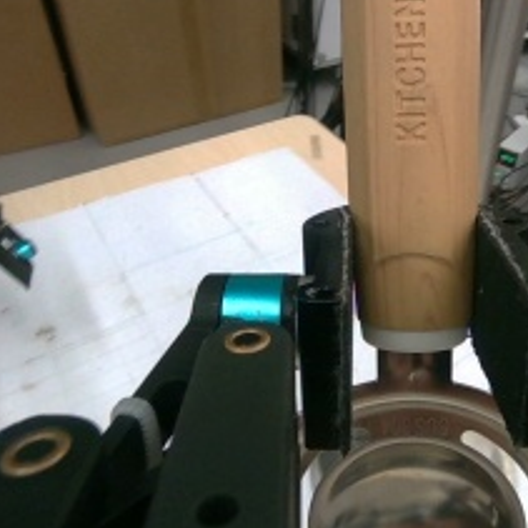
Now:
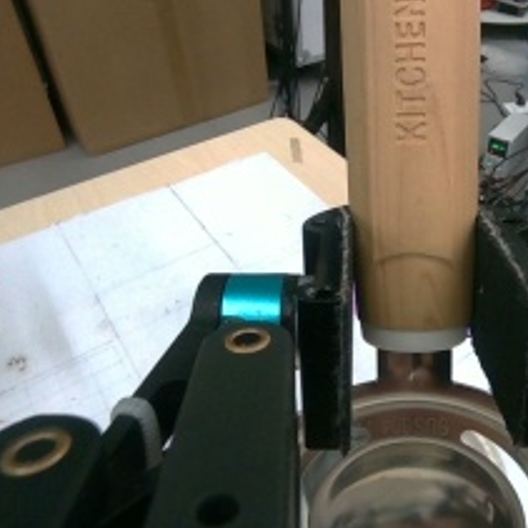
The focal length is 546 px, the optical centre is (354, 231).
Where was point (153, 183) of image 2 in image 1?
[177, 171]
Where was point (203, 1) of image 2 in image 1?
[224, 0]
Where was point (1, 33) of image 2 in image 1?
[25, 21]
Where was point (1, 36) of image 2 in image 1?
[25, 23]
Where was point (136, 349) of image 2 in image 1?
[160, 326]
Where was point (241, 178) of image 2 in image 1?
[263, 171]
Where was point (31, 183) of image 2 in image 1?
[45, 170]
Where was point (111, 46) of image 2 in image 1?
[131, 39]
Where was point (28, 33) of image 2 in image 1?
[51, 22]
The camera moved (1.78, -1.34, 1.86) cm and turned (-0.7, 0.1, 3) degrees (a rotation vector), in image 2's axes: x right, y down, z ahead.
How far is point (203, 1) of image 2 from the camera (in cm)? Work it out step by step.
In image 1: (224, 0)
Lens distortion: small
With the camera's turn undone = (224, 0) rotated by (0.7, -0.1, -3) degrees = (210, -1)
Disparity in x = 210 − 203 = 7 px, too small to triangulate
Estimated depth ≈ 182.4 cm
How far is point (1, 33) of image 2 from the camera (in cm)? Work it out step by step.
In image 1: (25, 21)
Lens distortion: small
With the camera's turn undone = (25, 21) rotated by (0.7, -0.1, -3) degrees = (11, 31)
Disparity in x = 11 − 1 = 10 px
Pixels from centre = 11 − 354 = -343 px
Depth = (focal length × move right − pixels from centre × move ahead) / disparity = (546 × 1.78 − (-343) × 1.86) / 10 = (971.88 − (-637.98)) / 10 = 1609.86 / 10 = 161.0 cm
